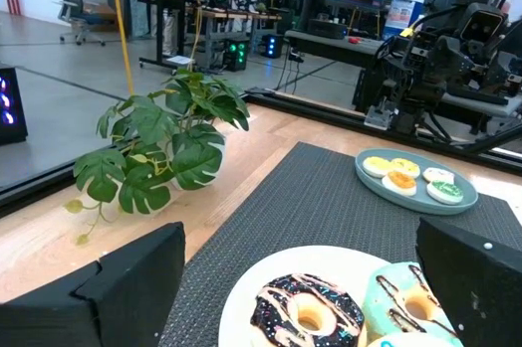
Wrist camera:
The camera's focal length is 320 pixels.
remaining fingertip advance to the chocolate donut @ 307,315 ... 8.3 centimetres
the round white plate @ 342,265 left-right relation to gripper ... Right
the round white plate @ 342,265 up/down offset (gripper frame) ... 12.5 centimetres down
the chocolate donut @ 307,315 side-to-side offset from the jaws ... 1.7 centimetres to the right
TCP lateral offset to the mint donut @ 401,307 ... 8.9 centimetres to the right
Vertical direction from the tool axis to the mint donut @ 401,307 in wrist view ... Down
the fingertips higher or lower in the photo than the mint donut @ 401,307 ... Higher
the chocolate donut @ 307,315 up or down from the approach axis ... Down
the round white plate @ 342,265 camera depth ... 29.2 centimetres
